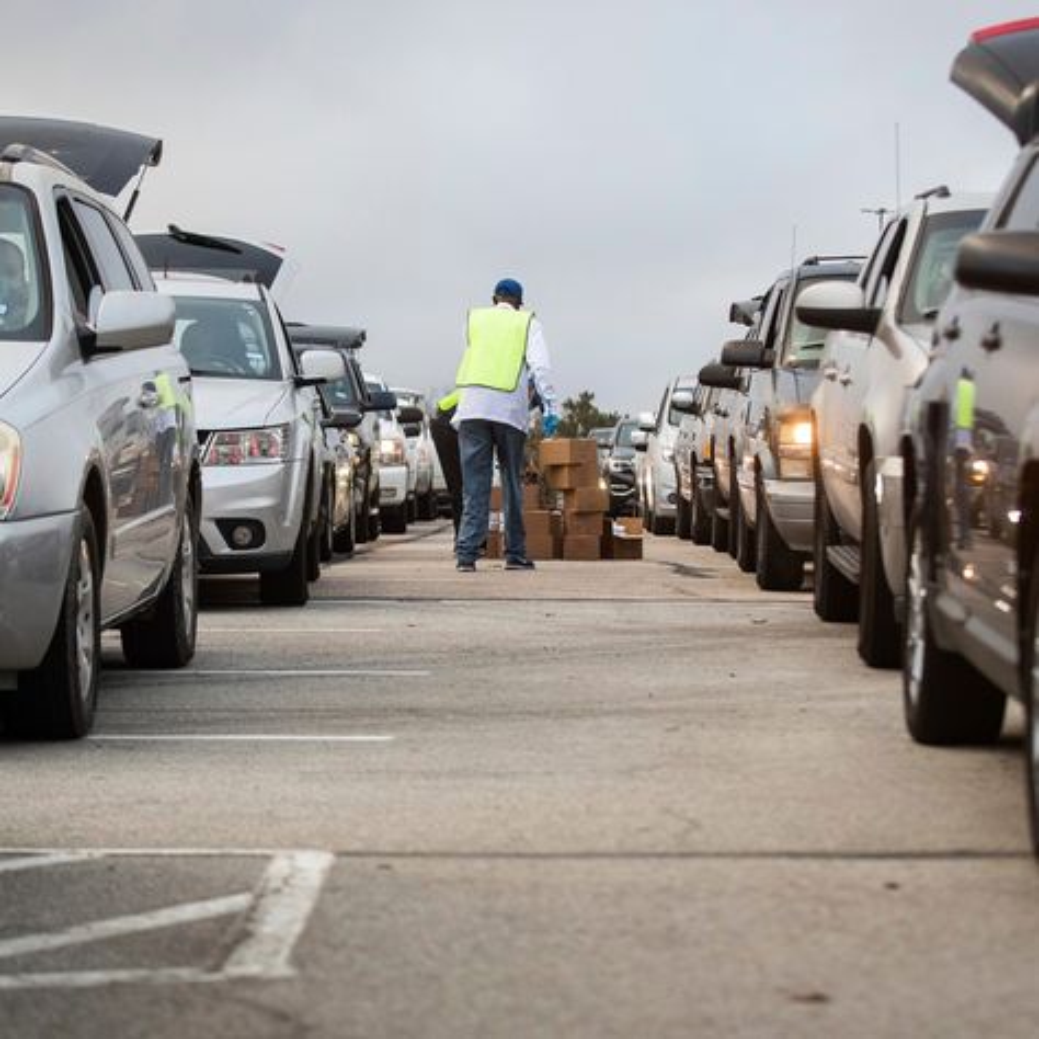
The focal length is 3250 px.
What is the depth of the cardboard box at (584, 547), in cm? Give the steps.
Endpoints: (562, 547), (601, 547)
Actual size ≈ 31.1 cm
Apparent size = 601 − 562 = 39 px
Depth = focal length × actual size ÷ apparent size = 3250 × 31.1 ÷ 39 = 2591.7 cm
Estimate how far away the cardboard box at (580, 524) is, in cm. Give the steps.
Endpoints: (563, 524), (603, 524)
Actual size ≈ 32.2 cm
Apparent size = 603 − 563 = 40 px
Depth = focal length × actual size ÷ apparent size = 3250 × 32.2 ÷ 40 = 2616.3 cm
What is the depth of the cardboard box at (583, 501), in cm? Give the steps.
Endpoints: (563, 500), (608, 500)
Actual size ≈ 36.0 cm
Apparent size = 608 − 563 = 45 px
Depth = focal length × actual size ÷ apparent size = 3250 × 36.0 ÷ 45 = 2600.0 cm
